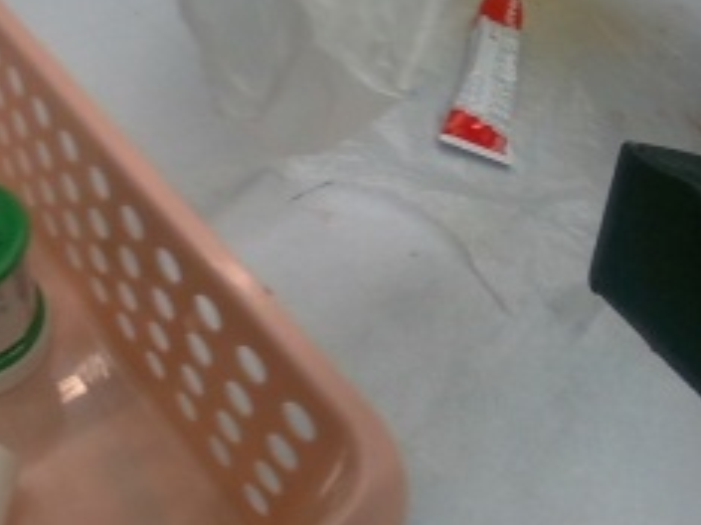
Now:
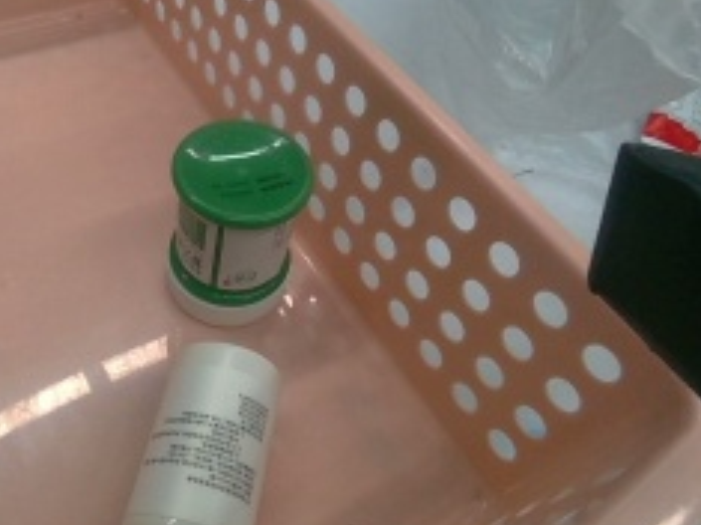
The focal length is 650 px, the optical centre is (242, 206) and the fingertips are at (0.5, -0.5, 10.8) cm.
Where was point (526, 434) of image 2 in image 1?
[268, 488]
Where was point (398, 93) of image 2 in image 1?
[95, 139]
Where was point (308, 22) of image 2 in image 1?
[18, 64]
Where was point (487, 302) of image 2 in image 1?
[209, 356]
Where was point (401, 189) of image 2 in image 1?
[121, 238]
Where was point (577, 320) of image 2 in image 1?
[273, 377]
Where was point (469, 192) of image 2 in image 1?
[167, 244]
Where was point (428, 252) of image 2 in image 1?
[156, 303]
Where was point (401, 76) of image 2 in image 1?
[105, 119]
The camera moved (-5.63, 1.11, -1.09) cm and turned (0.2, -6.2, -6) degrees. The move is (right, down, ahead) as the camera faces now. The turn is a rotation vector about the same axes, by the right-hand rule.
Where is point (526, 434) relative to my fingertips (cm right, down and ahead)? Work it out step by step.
Match in image 1: (268, 488)
Lens distortion: small
Without the rotation = (268, 488) rotated by (-0.2, 6.2, 6) degrees = (309, 498)
Shift in x = 309 - 526 = -217 px
Pixels from centre = 309 - 242 = 67 px
Depth = (focal length · move right - pixels from centre · move ahead) / shift = (650 · (-5.63) - 67 · (-1.09)) / (-217) = (-3659.5 - (-73.03)) / (-217) = -3586.47 / (-217) = 16.5 cm
Right of the camera = (x - centre x) · depth / focal length = (526 - 242) · 16.5 / 650 = 7.2 cm
Down from the camera = (y - centre y) · depth / focal length = (434 - 206) · 16.5 / 650 = 5.8 cm
From the fingertips = (right, down, depth) - fingertips = (7.2, 5.8, 16.5) - (0.5, -0.5, 10.8) = (6.7, 6.3, 5.7) cm
Would the fingertips close on that exact spot? no
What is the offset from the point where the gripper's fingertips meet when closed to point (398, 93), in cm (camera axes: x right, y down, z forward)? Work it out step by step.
Match in image 1: (95, 139)
Lens distortion: small
Without the rotation = (95, 139) rotated by (-0.2, 6.2, 6) degrees = (175, 131)
Shift in x = 175 - 398 = -223 px
Pixels from centre = 175 - 242 = -67 px
Depth = (focal length · move right - pixels from centre · move ahead) / shift = (650 · (-5.63) - (-67) · (-1.09)) / (-223) = (-3659.5 - 73.03) / (-223) = -3732.53 / (-223) = 16.7 cm
Right of the camera = (x - centre x) · depth / focal length = (398 - 242) · 16.7 / 650 = 4.0 cm
Down from the camera = (y - centre y) · depth / focal length = (93 - 206) · 16.7 / 650 = -2.9 cm
From the fingertips = (right, down, depth) - fingertips = (4.0, -2.9, 16.7) - (0.5, -0.5, 10.8) = (3.5, -2.4, 5.9) cm
Would the fingertips close on that exact spot? no
